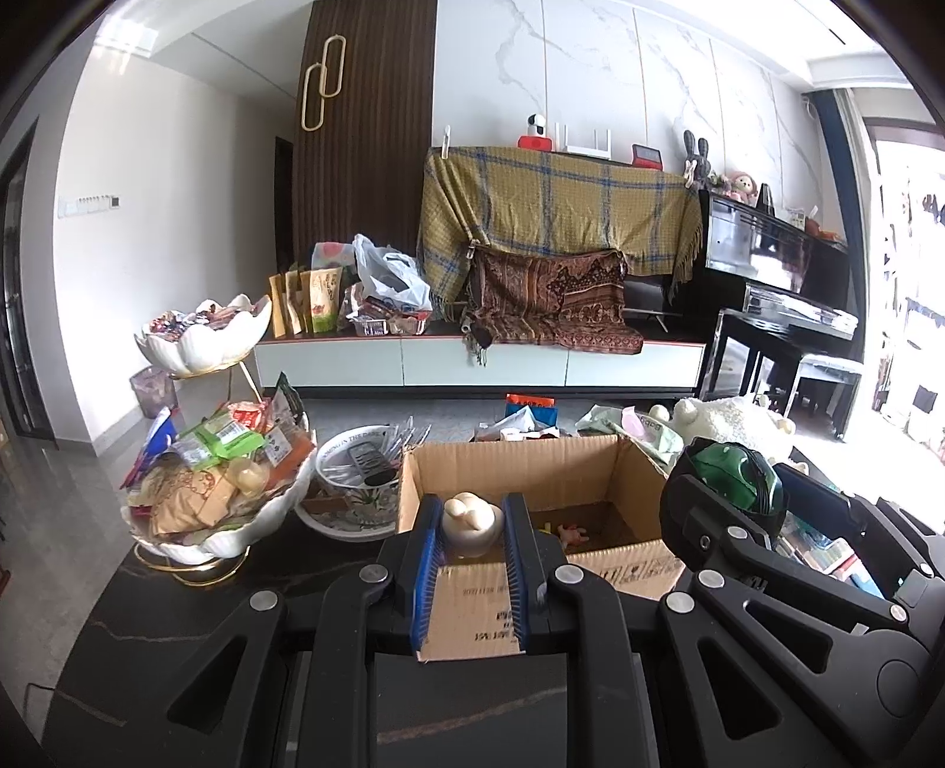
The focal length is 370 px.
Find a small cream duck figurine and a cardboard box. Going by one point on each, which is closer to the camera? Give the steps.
Small cream duck figurine: pixel (471, 523), depth ≈ 9.9 cm
Cardboard box: pixel (602, 484), depth ≈ 36.3 cm
Depths: 9.9 < 36.3
Answer: small cream duck figurine
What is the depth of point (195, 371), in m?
0.336
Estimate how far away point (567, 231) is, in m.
1.365
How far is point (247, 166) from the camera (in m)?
2.272
